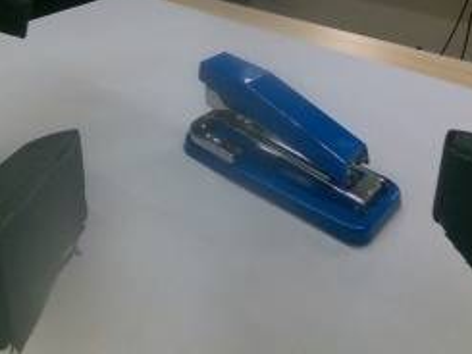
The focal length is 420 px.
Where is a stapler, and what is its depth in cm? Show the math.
Location: (270, 143)
Opposite edges: (209, 103), (396, 207)
Size in pixels = √((396 − 209)² + (207 − 103)²) = 214 px
Real size ≈ 12.6 cm
Distance from the camera = focal length × real size / size in pixels = 420 × 12.6 / 214 = 24.7 cm
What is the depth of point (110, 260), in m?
0.207
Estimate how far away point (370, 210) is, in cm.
21.3
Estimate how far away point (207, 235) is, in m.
0.218
